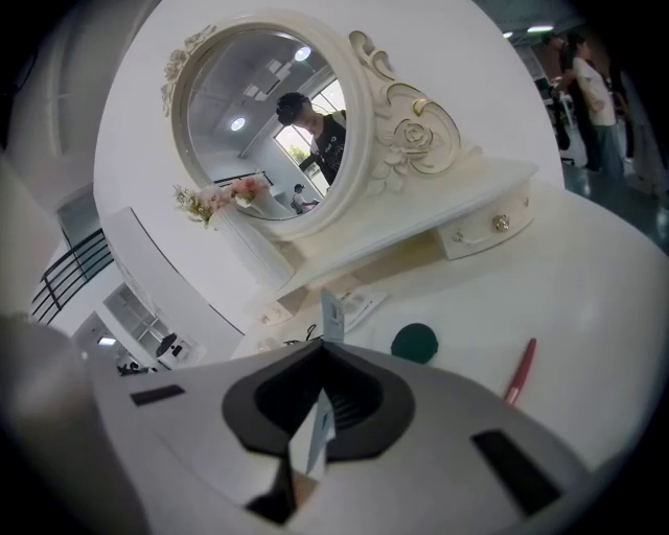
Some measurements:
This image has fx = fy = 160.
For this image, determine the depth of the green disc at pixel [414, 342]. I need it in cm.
About 15.9 cm
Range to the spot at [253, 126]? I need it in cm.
About 266.4 cm
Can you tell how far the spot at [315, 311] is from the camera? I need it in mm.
About 375 mm
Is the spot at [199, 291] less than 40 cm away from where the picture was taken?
No
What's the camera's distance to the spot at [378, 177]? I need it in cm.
About 27.3 cm
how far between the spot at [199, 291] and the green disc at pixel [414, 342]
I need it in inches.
About 47.4 in
